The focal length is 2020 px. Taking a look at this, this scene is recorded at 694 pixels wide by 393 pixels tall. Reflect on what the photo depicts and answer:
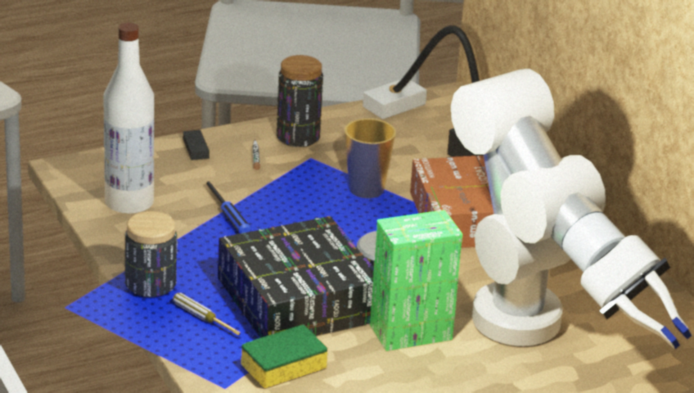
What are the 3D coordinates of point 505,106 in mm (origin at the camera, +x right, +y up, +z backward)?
(216, 124, -2762)

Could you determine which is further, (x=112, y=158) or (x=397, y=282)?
(x=112, y=158)

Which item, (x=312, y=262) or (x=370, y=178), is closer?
(x=312, y=262)

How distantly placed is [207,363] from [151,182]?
428mm

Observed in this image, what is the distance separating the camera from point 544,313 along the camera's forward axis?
2.88m

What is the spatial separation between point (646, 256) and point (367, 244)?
504mm

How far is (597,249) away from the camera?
2680 mm

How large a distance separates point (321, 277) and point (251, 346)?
0.16 meters

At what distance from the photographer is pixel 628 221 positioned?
313.3 cm

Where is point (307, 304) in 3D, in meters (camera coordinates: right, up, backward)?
(-0.056, -0.152, -2.830)

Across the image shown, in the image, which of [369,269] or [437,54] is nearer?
[369,269]

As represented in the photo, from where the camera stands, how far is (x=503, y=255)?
9.229ft

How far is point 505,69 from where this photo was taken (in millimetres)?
3400

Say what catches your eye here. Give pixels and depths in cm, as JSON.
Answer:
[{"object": "pen", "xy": [256, 155], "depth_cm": 327.5}, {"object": "screwdriver", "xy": [200, 311], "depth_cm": 288.1}]

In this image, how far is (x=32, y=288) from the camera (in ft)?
13.56

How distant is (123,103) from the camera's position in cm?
302.9

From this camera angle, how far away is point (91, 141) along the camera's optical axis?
466.5cm

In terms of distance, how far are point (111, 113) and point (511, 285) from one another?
26.23 inches
